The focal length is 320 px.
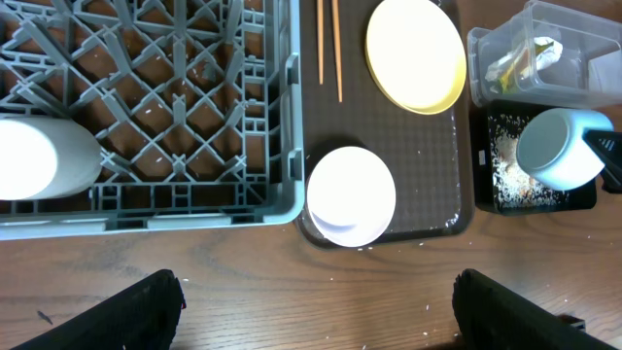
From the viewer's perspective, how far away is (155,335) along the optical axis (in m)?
0.087

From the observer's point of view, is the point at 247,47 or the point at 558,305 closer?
the point at 247,47

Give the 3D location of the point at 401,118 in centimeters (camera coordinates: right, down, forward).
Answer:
(13.2, -8.6, 47.0)

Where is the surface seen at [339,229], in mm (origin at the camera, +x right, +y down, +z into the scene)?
(33, 68, 398)

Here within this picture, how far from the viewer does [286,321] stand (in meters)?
0.388

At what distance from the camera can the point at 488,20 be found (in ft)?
1.828

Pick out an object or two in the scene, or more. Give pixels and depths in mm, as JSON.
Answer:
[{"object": "white cup", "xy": [39, 157], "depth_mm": 223}]

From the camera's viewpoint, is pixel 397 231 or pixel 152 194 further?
pixel 397 231

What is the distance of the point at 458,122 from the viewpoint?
1.680ft

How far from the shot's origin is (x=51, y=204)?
0.980ft

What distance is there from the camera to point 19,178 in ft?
0.720

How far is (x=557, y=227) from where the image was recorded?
1.943 feet

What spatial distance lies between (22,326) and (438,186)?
52.1 cm

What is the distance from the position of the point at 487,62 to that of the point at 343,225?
0.376 m

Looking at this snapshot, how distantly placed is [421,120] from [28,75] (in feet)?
1.562

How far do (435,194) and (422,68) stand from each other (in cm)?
19.7

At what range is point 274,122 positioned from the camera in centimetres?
38.0

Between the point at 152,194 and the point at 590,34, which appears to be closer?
the point at 152,194
